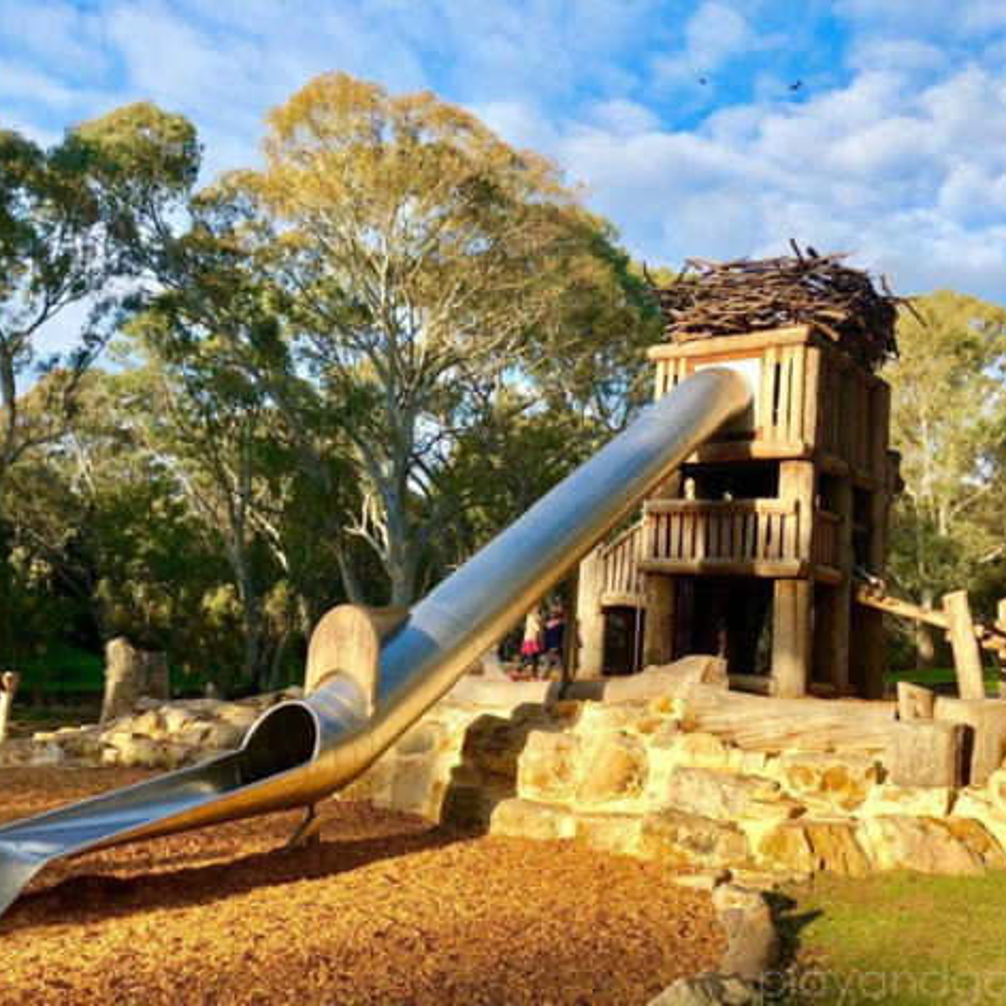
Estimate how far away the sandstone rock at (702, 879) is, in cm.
689.5
